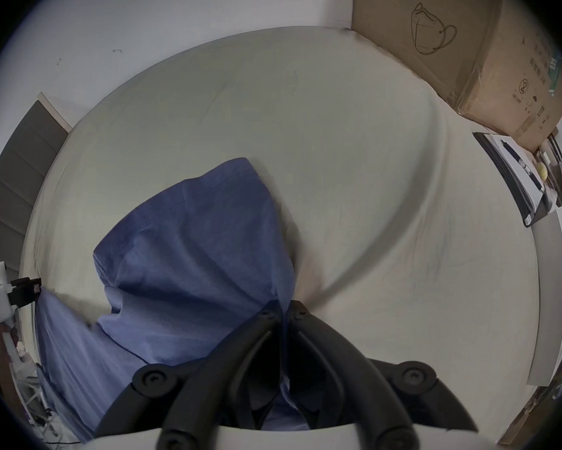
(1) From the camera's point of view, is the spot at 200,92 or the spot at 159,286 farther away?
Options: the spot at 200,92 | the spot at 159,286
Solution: the spot at 200,92
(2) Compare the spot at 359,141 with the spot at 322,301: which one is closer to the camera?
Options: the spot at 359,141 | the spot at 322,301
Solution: the spot at 322,301
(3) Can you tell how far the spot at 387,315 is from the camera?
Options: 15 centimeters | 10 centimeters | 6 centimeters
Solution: 10 centimeters
